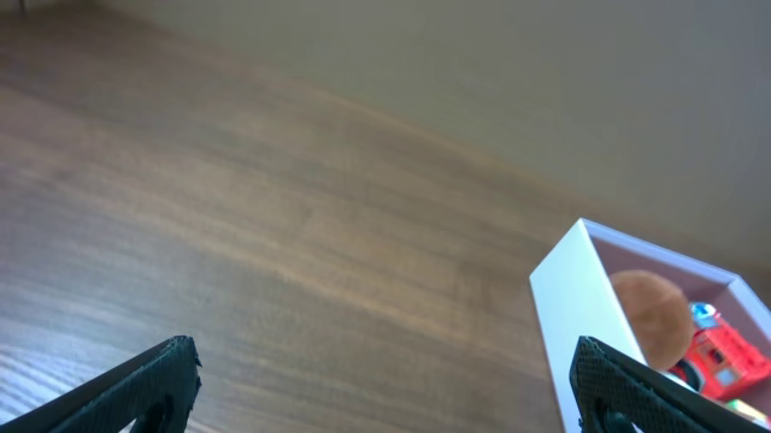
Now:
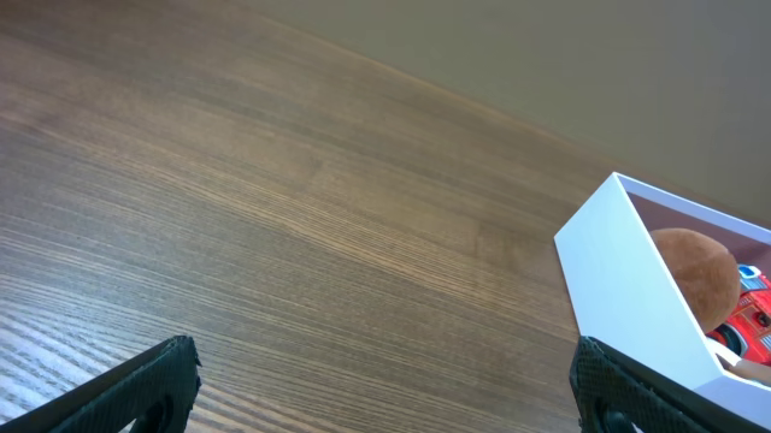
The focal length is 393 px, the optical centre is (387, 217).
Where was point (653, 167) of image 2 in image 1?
[626, 206]
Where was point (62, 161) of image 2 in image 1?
[74, 215]
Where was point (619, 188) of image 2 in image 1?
[584, 233]
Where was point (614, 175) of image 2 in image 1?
[581, 220]
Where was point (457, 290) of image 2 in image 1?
[436, 331]
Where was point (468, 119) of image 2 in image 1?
[450, 163]
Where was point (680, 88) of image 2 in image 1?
[645, 135]
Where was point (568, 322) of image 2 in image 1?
[539, 360]
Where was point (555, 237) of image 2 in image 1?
[530, 277]
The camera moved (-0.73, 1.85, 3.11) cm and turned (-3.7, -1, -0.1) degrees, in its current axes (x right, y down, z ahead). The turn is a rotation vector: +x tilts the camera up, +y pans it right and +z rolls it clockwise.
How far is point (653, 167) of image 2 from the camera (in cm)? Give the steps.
In image 1: (626, 206)
Lens distortion: small
With the camera's turn undone = (626, 206) rotated by (3.7, 1, 0.1) degrees = (636, 181)
Disparity in x = 636 - 653 = -17 px
Pixels from centre = 636 - 387 = 249 px
Depth = (focal length × move right - pixels from centre × move ahead) / disparity = (393 × (-0.73) - 249 × 3.11) / (-17) = (-286.89 - 774.39) / (-17) = -1061.28 / (-17) = 62.4 cm
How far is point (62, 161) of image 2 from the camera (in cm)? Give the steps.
In image 1: (74, 215)
Lens distortion: small
With the camera's turn undone = (74, 215) rotated by (3.7, 1, 0.1) degrees = (84, 189)
Disparity in y = 189 - 161 = 28 px
Pixels from centre = 189 - 217 = -28 px
Depth = (focal length × move down - pixels from centre × move ahead) / disparity = (393 × 1.85 - (-28) × 3.11) / 28 = (727.05 - (-87.08)) / 28 = 814.13 / 28 = 29.1 cm
